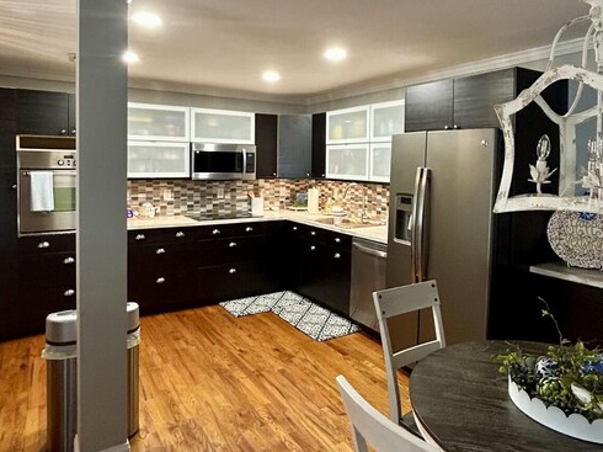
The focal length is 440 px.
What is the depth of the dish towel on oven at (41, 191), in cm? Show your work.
Endpoints: (40, 170), (42, 212)
Real size ≈ 36.7 cm
Size in the image = √((42 - 40)² + (212 - 170)²) = 42 px
Distance = focal length · real size / size in the image = 440 · 36.7 / 42 = 384.5 cm
